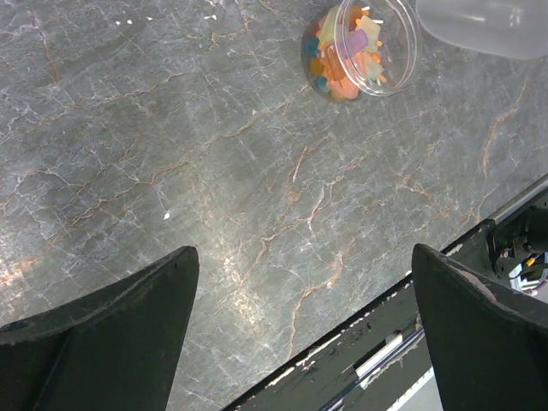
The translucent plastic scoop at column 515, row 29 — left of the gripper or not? No
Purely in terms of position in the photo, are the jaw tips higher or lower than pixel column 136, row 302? Higher
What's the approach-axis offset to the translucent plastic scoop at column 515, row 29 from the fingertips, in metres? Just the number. 0.211
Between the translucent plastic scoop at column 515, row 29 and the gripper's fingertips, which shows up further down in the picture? The gripper's fingertips
